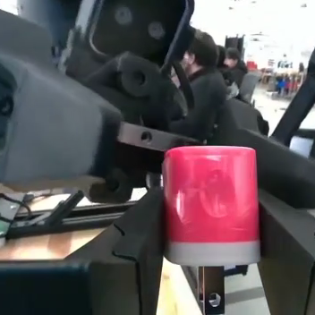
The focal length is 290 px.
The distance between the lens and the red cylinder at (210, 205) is 8.4 centimeters.
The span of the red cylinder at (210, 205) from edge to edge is 2.8 centimeters.
